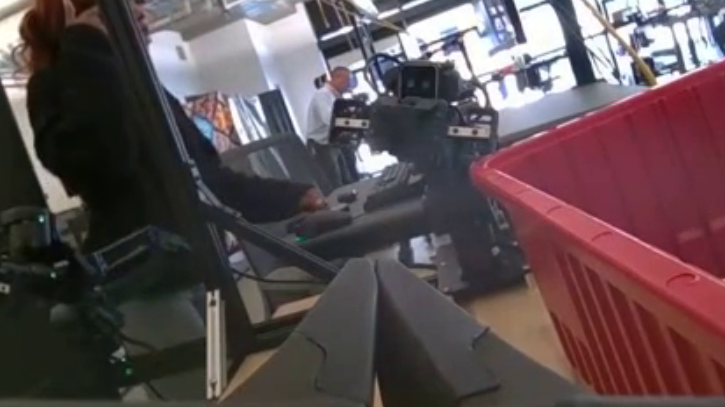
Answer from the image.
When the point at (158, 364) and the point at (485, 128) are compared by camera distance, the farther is the point at (158, 364).
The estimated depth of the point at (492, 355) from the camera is 7.0 centimeters.
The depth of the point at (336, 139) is 63.8 centimeters.
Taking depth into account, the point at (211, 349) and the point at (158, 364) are 16.8 centimeters apart.
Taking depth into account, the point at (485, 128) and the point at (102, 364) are 70.0 centimeters apart.
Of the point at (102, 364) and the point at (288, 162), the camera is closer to the point at (102, 364).
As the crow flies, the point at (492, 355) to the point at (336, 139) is 57.7 centimeters.
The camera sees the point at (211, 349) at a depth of 77.8 centimeters.
